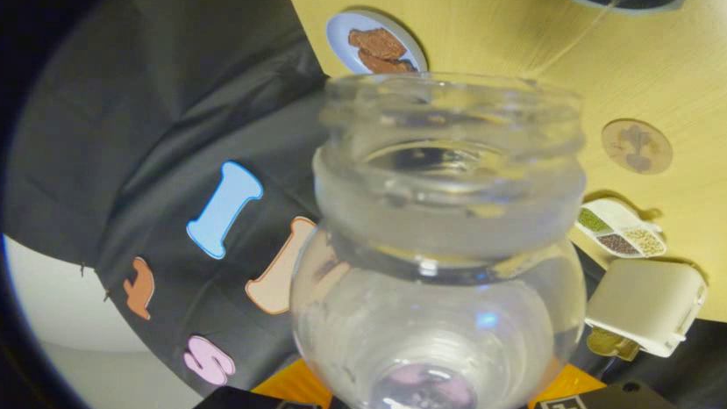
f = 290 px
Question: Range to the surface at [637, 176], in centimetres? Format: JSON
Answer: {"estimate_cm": 24.0}

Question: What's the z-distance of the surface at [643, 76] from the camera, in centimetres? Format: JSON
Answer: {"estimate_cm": 13.8}

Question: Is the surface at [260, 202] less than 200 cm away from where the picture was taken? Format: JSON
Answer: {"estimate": true}

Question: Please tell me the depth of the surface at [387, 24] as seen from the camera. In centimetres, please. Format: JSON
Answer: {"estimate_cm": 30.9}

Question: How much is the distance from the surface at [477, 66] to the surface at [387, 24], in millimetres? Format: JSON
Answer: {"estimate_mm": 137}

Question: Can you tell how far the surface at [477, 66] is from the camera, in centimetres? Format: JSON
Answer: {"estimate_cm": 31.2}

